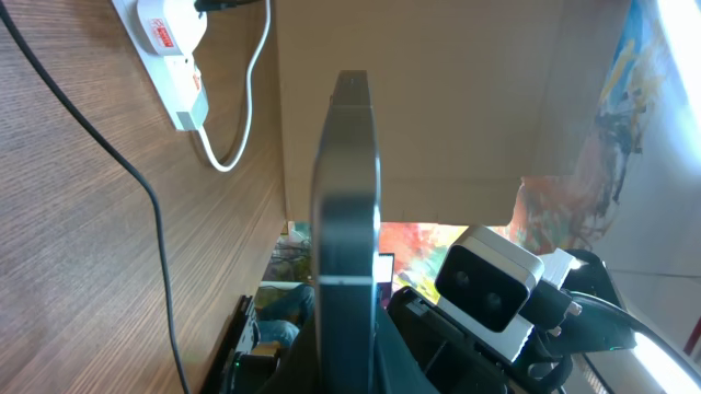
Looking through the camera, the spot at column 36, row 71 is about 230 millimeters away.
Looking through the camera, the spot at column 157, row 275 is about 376 millimeters away.
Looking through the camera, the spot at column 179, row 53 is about 311 millimeters away.
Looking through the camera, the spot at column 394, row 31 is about 798 millimeters away.
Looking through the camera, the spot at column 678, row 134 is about 2344 millimeters away.
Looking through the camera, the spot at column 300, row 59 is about 834 millimeters away.
